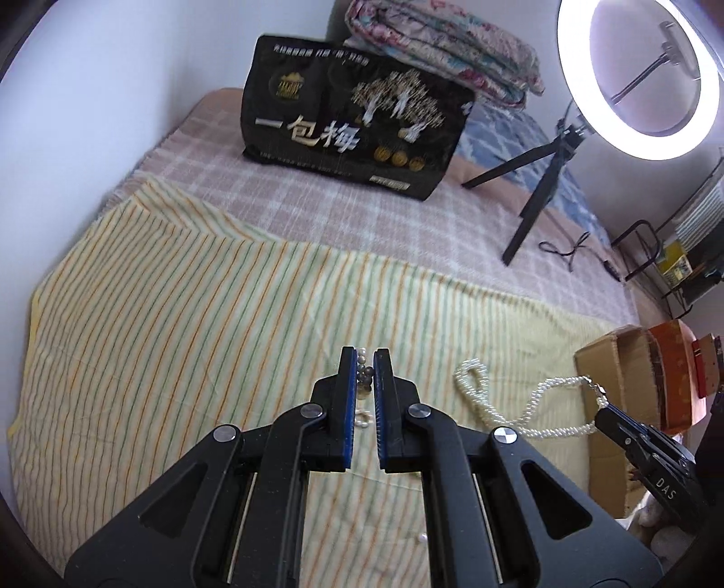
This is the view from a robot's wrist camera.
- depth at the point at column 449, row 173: 0.382m
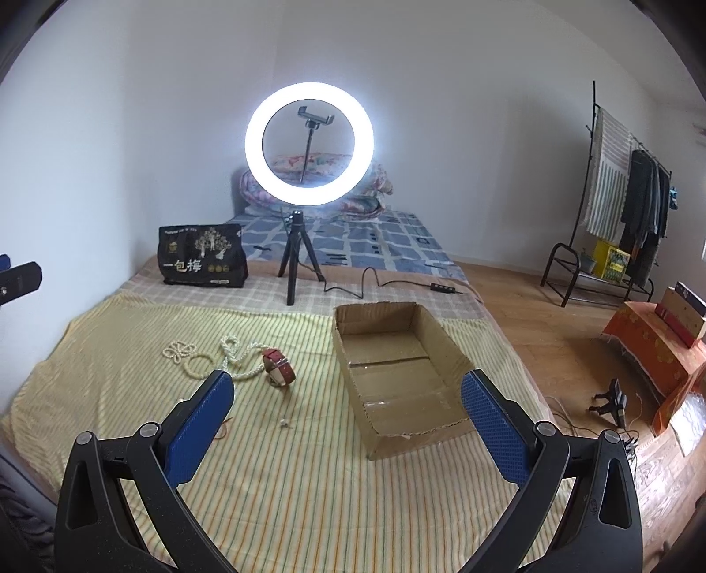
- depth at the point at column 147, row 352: 0.376m
